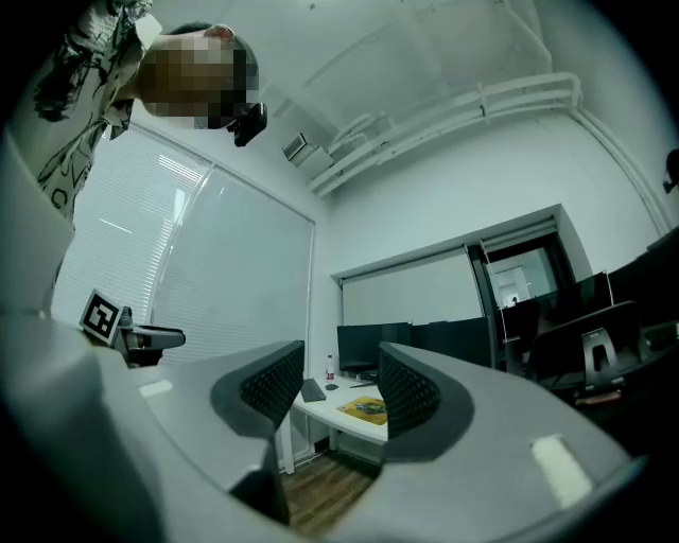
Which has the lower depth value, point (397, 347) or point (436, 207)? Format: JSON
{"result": "point (397, 347)"}
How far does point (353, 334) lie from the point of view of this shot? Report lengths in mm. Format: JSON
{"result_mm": 1144}
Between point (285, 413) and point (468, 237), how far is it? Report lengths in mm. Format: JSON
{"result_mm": 1396}
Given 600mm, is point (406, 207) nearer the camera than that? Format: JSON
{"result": false}
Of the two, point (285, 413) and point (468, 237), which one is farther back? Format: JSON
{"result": "point (468, 237)"}
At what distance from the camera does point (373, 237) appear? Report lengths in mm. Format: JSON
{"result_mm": 1517}
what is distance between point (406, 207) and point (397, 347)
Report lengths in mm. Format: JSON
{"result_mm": 1531}
